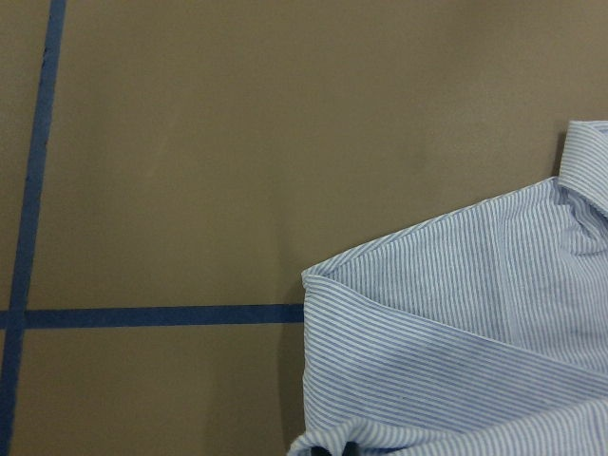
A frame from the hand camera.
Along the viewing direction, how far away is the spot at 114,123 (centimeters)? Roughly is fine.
Around 25cm.
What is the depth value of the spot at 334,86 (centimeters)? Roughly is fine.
Somewhere near 26cm.
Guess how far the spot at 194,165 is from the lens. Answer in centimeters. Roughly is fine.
25cm.
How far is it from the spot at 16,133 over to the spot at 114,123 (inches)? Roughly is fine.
Roughly 2in in a straight line.
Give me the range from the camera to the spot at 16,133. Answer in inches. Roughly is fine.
That's 10in.
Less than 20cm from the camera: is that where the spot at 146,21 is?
no
